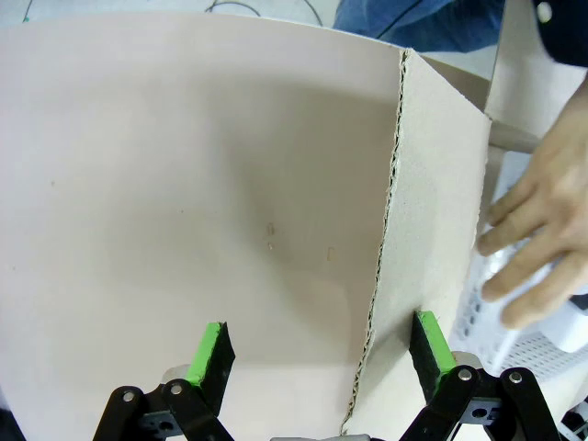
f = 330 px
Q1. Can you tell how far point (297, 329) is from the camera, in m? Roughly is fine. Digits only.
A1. 0.30

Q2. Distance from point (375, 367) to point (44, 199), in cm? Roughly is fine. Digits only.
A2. 27

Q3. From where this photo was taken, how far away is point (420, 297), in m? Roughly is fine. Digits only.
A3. 0.14

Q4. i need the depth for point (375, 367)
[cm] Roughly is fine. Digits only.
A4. 13

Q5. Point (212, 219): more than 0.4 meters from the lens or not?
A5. nope

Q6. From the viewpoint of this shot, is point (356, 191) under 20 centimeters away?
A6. nope

